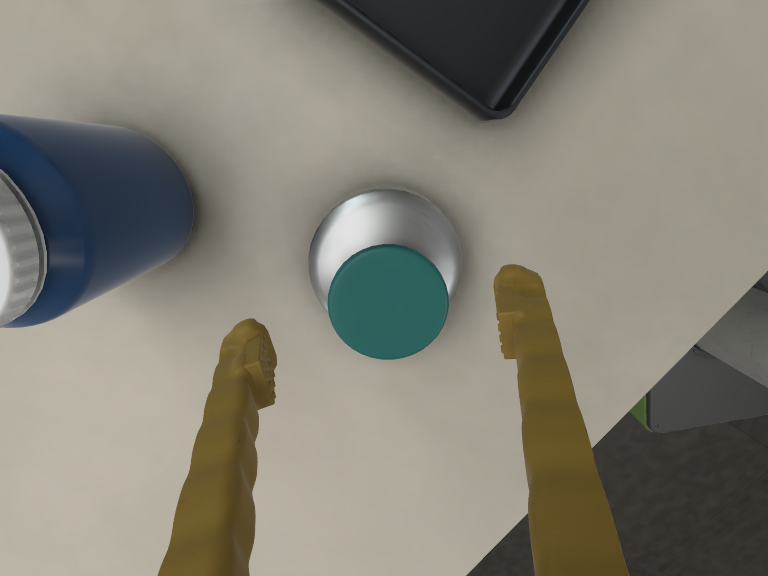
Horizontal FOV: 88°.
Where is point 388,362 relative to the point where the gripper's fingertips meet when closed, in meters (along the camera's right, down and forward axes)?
(0.004, 0.043, 0.122)

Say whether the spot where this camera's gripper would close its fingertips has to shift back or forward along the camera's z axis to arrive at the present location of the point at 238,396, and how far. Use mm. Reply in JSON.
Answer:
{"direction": "back", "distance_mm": 54}

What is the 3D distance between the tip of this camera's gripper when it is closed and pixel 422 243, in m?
0.076

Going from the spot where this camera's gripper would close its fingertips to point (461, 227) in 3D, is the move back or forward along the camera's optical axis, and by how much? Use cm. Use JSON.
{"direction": "forward", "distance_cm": 9.0}

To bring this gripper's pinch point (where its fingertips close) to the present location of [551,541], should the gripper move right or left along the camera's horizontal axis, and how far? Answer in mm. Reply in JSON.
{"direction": "right", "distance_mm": 26}

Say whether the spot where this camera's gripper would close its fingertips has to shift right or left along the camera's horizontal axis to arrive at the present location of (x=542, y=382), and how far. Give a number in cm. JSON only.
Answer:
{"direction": "right", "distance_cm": 3.8}

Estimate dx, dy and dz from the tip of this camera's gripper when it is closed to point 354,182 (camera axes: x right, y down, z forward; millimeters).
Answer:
(-18, -80, 81)

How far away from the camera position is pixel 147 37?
227 millimetres

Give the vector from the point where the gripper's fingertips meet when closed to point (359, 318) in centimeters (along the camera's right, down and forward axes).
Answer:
(-1.4, 0.6, 6.8)

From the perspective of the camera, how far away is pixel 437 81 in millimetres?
210

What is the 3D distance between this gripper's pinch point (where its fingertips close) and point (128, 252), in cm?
12.8

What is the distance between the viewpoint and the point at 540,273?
0.898 ft

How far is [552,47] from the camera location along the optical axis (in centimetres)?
19.9

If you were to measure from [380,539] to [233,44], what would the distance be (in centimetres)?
39.4

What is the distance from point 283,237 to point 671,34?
0.261m

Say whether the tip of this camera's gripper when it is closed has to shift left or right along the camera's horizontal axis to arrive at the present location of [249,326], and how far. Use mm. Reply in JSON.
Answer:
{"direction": "left", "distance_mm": 54}

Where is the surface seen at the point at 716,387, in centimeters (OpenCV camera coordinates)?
(77.8, 23.3, 92.8)

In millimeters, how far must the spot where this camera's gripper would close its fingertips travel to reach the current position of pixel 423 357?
131

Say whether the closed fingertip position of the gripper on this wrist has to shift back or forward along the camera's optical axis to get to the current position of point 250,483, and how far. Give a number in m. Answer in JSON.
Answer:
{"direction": "back", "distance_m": 0.074}

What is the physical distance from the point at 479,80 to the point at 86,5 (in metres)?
0.226
